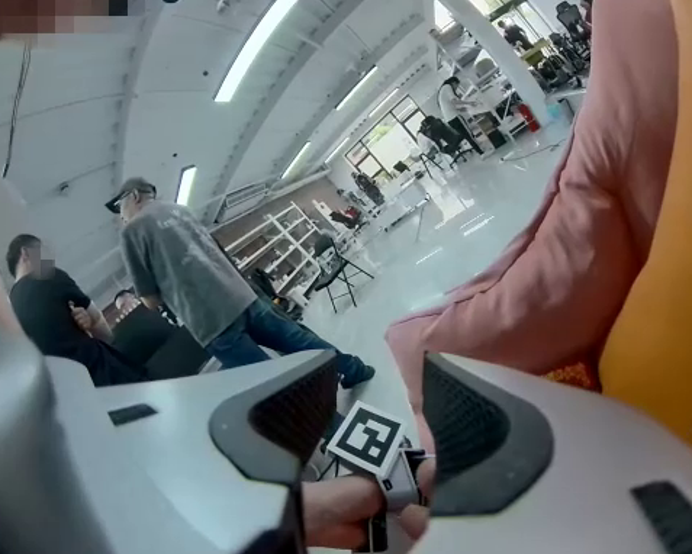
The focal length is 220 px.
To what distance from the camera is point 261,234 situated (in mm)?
4715

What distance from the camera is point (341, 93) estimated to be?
337.4cm

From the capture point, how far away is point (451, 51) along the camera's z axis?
1879 millimetres

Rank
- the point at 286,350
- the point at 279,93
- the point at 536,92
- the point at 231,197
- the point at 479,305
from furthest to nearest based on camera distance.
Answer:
1. the point at 231,197
2. the point at 279,93
3. the point at 536,92
4. the point at 286,350
5. the point at 479,305

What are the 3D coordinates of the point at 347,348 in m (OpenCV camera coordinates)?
(0.003, 0.608, 1.847)

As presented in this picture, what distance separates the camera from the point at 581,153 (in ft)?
0.458

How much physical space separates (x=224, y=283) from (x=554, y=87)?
13.707ft

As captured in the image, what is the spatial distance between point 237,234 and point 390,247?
3516 millimetres

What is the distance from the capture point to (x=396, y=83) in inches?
129.76

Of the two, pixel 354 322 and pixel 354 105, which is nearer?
pixel 354 322

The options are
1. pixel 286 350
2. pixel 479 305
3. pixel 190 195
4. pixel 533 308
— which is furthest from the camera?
pixel 190 195

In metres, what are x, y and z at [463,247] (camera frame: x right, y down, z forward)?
(0.925, -0.221, 1.557)

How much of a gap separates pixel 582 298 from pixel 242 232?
530.8 centimetres

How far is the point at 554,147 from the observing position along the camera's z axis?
126.9 cm

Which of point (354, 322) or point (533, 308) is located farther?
point (354, 322)

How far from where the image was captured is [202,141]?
2.495m

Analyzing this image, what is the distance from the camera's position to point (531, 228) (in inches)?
8.80

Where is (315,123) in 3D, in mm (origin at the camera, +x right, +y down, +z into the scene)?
(-730, -3103, 3890)

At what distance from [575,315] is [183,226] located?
1215 millimetres

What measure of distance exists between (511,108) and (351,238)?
11.810ft

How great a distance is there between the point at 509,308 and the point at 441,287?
127.9 centimetres

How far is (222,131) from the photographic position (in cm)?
263.4

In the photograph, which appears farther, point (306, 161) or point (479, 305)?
point (306, 161)
